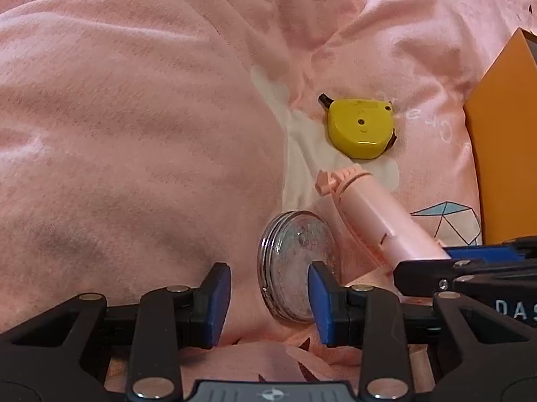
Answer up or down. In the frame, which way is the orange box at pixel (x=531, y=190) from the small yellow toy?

Down.

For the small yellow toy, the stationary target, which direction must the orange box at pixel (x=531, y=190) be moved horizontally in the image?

Left.

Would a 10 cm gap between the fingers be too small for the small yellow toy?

No.

